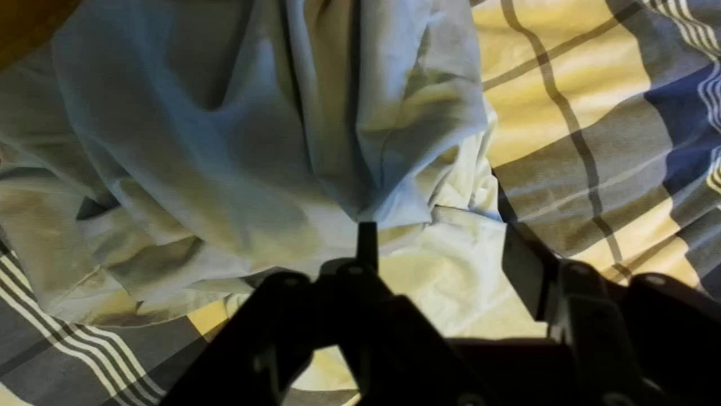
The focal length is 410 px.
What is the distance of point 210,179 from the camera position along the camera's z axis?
0.223m

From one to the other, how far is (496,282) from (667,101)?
0.233 meters

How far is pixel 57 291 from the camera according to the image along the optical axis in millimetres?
315

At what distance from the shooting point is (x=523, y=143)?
379mm

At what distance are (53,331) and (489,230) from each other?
39.1cm

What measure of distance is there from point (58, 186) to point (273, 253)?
0.169m

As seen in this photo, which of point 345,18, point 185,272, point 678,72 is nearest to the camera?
point 345,18

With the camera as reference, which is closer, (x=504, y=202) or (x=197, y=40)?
(x=197, y=40)

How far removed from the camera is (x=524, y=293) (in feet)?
0.478

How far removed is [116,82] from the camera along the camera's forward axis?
0.213m

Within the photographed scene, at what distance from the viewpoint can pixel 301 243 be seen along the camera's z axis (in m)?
0.236

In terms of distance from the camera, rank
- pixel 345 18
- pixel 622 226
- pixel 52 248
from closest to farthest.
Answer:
pixel 345 18, pixel 52 248, pixel 622 226

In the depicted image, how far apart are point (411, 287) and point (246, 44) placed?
9.54 inches

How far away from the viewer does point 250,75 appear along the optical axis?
0.209 meters

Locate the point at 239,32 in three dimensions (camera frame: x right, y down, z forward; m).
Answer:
(-0.064, -0.090, 0.215)

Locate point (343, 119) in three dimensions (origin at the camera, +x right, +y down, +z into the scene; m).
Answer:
(-0.010, -0.045, 0.220)

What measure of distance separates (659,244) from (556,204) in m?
0.158

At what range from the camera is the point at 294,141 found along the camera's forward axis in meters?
0.221

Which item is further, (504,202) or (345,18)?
(504,202)

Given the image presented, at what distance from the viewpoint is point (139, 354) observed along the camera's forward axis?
383 millimetres

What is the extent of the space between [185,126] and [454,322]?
12.40 inches

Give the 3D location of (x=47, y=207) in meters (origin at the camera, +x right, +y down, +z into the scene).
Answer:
(-0.232, 0.002, 0.304)

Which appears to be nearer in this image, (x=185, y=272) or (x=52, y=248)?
(x=185, y=272)
